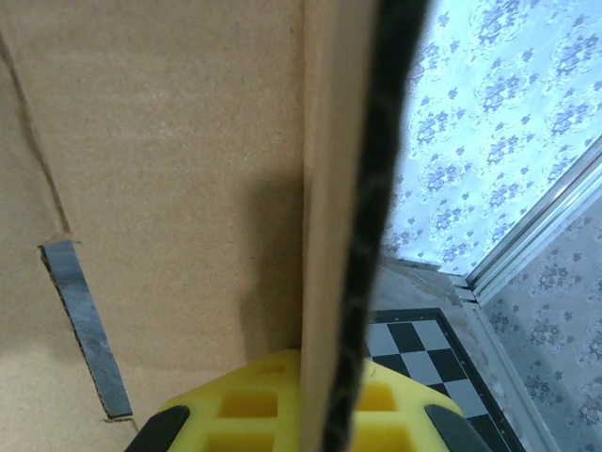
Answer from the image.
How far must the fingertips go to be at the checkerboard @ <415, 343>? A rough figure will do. 0.39m
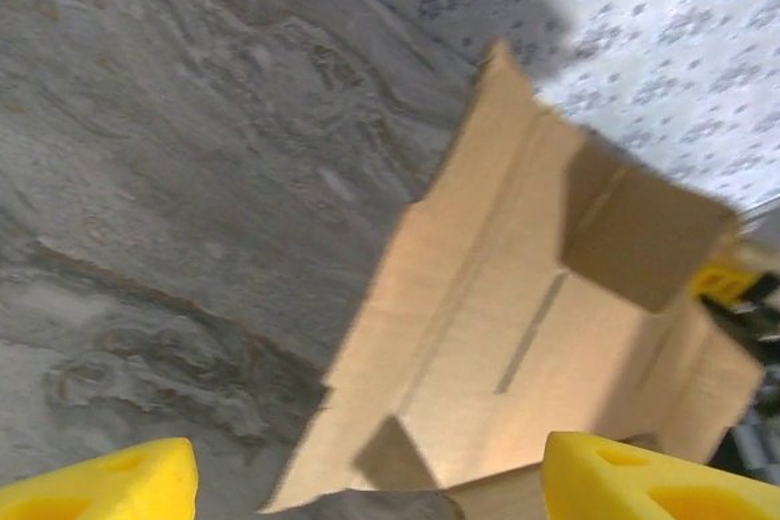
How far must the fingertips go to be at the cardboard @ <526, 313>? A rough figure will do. 0.14m
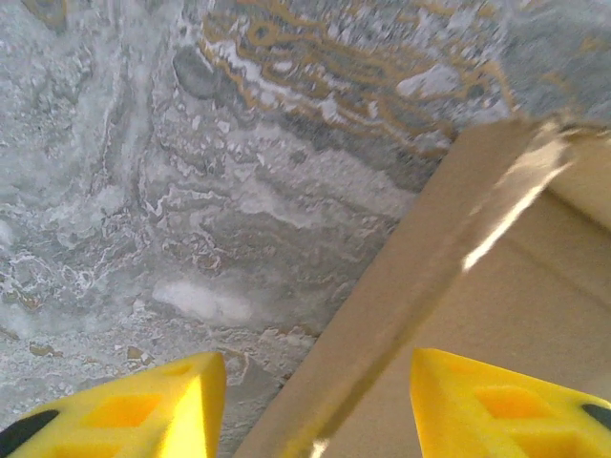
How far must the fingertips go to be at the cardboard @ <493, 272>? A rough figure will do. 0.07m
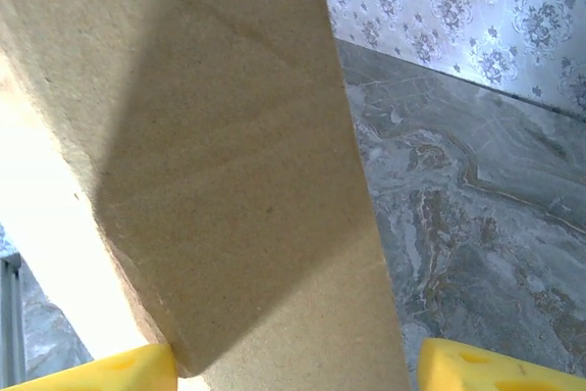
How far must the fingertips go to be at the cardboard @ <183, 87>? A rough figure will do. 0.06m
